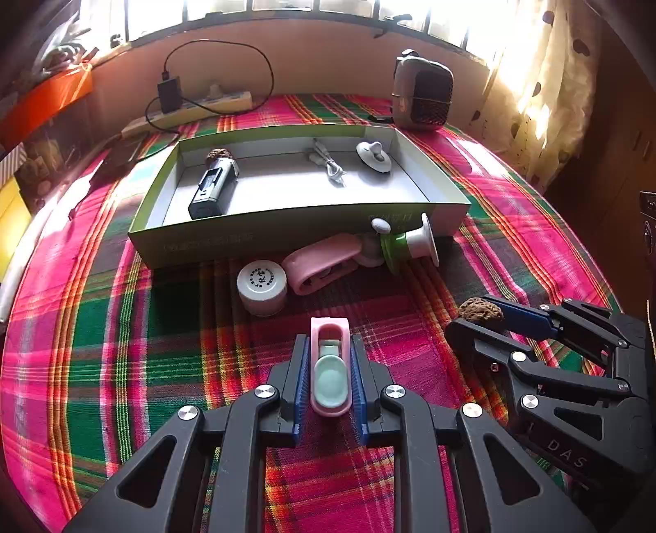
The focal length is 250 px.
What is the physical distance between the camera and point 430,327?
0.469 ft

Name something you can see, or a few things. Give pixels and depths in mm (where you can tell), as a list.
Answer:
- white knob [375,156]: 230 mm
- power strip [192,109]: 322 mm
- small heater [422,96]: 300 mm
- white cable [328,163]
- white round jar [262,284]: 128 mm
- open green box [262,240]: 152 mm

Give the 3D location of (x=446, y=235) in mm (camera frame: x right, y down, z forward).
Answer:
(99, -36, 194)

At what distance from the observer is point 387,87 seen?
1.599 feet

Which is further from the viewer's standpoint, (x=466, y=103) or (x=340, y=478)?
(x=466, y=103)

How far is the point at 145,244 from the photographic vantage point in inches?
5.00

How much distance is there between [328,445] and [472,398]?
0.085 m

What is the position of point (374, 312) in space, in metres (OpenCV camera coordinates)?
(0.027, 0.020, 0.146)

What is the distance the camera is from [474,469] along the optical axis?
1.65 inches

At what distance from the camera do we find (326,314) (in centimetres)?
14.3

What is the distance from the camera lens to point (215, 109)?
0.338 m

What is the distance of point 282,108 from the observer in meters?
0.377

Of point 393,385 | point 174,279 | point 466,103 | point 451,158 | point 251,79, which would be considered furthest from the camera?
point 466,103

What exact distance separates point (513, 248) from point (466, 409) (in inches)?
8.15

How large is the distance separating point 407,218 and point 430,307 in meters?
0.062

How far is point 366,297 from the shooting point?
0.152 metres

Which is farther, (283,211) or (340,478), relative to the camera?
(283,211)

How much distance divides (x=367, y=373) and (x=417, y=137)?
38.8cm
